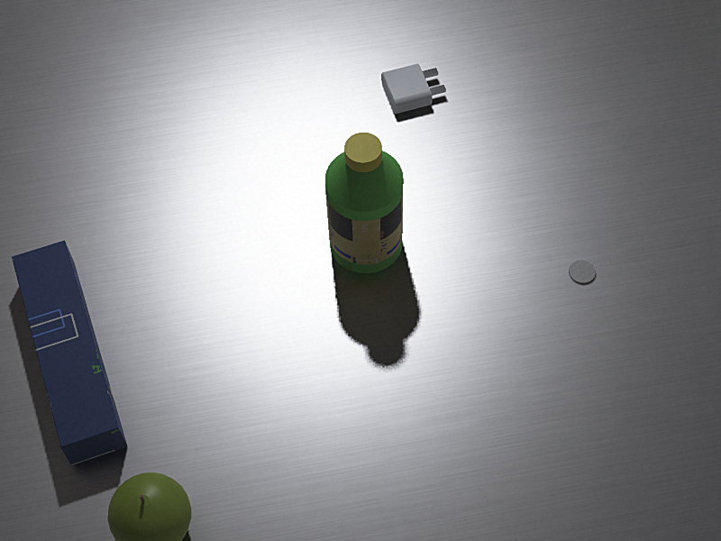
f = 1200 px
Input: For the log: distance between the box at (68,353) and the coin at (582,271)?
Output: Measured in 3D, the distance from the box at (68,353) to the coin at (582,271) is 17.3 in.
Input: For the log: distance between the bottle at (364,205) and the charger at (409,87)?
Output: Measured in 3D, the distance from the bottle at (364,205) to the charger at (409,87) is 8.3 in.
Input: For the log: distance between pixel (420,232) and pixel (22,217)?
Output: Measured in 3D, the distance from pixel (420,232) to pixel (22,217) is 14.2 in.
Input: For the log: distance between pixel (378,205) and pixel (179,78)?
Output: Measured in 3D, the distance from pixel (378,205) to pixel (179,78) is 12.1 in.
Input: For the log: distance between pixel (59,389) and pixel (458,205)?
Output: Measured in 3D, the distance from pixel (59,389) to pixel (458,205) is 15.2 in.
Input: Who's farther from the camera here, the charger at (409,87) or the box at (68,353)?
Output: Of the charger at (409,87) and the box at (68,353), the one with the larger depth is the charger.
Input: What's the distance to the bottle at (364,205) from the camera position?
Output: The bottle at (364,205) lies at roughly 37.9 in from the camera.
